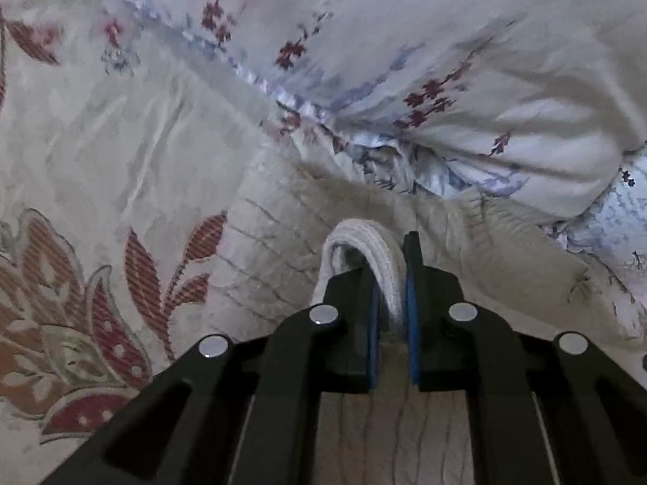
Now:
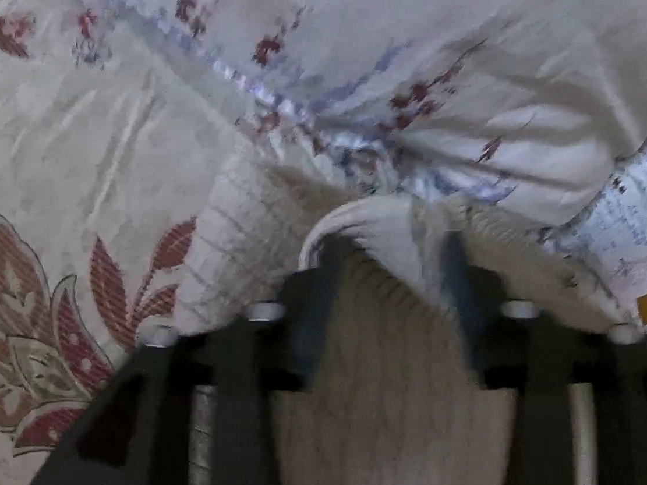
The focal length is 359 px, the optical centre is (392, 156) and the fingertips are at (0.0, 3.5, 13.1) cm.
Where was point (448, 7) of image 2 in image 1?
[455, 10]
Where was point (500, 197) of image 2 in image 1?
[512, 190]
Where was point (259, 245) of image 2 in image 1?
[288, 232]
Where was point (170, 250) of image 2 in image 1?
[202, 242]
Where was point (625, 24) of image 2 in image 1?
[623, 19]
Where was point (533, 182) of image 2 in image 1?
[543, 175]
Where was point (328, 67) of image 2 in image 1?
[347, 69]
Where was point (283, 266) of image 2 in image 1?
[313, 252]
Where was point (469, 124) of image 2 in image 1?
[480, 119]
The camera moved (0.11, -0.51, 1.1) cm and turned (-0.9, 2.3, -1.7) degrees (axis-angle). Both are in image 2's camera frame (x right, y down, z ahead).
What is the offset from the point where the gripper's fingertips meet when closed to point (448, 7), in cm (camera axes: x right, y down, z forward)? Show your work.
In image 1: (455, 10)
Lens distortion: small
Corrected for the turn = (455, 10) rotated by (0.9, -2.3, 1.7) degrees = (445, 6)
Shift in x = 445 − 448 = -3 px, too small to triangulate
Depth by eye ≈ 12.1 cm
Right of the camera ≈ 2.0 cm
Down from the camera ≈ -5.4 cm
From the fingertips = (right, down, depth) − fingertips = (2.0, -5.4, 12.1) − (0.0, 3.5, 13.1) = (2.0, -8.9, -1.0) cm
Between the fingers? no
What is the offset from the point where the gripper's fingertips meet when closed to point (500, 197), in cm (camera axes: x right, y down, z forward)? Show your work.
In image 1: (512, 190)
Lens distortion: small
Corrected for the turn = (512, 190) rotated by (0.9, -2.3, 1.7) degrees = (495, 187)
Shift in y = 187 − 197 = -10 px
Pixels from centre = 187 − 156 = 31 px
Depth = (focal length × move down − pixels from centre × move ahead) ÷ shift = (359 × (-0.51) − 31 × 1.1) ÷ (-10) = (-183.09 − 34.1) ÷ (-10) = -217.19 ÷ (-10) = 21.7 cm
Right of the camera ≈ 6.7 cm
Down from the camera ≈ 2.5 cm
From the fingertips = (right, down, depth) − fingertips = (6.7, 2.5, 21.7) − (0.0, 3.5, 13.1) = (6.7, -1.0, 8.6) cm
Between the fingers? no
